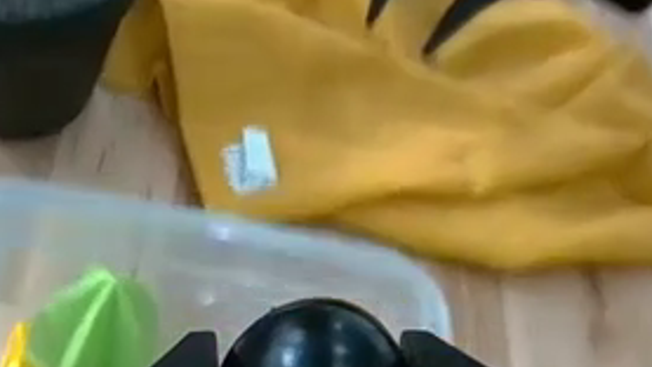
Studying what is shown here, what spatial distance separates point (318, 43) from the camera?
388mm

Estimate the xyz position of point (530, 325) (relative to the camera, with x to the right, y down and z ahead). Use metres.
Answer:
(0.097, 0.069, 0.372)

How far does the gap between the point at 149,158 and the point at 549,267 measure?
20.7 cm

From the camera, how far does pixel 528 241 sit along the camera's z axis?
1.242 feet

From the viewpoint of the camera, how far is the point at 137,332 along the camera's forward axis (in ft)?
0.81

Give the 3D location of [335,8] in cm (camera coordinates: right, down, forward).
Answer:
(0.4, -9.6, 42.9)

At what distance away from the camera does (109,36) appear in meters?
0.32

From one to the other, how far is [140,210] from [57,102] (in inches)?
4.28

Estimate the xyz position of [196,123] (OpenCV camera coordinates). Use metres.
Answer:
(-0.062, -0.028, 0.362)

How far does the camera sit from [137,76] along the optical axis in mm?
379

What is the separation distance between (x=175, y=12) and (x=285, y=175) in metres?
0.09

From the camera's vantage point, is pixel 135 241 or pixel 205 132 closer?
pixel 135 241

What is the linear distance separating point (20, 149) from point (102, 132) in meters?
0.04

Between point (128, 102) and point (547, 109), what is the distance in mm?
228

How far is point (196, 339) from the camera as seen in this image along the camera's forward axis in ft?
0.32

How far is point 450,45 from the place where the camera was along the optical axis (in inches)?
17.73

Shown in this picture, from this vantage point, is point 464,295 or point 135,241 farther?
point 464,295

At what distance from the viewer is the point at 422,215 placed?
0.37 m

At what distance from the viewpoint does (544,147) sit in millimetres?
409

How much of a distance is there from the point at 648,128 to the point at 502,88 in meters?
0.08
